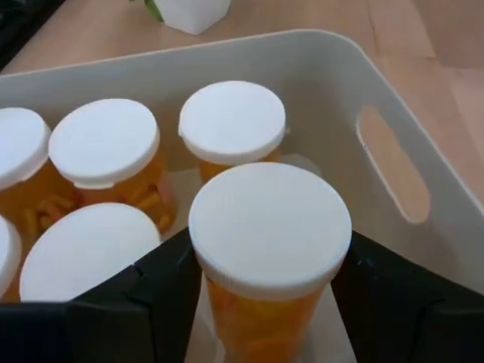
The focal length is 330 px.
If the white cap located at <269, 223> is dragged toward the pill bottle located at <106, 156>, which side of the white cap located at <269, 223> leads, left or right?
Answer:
left
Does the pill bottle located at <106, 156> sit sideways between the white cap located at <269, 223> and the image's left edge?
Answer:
yes
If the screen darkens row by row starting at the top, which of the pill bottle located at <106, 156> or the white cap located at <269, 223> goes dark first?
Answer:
the pill bottle
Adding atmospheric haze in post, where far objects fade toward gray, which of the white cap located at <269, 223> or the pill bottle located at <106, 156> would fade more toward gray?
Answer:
the pill bottle
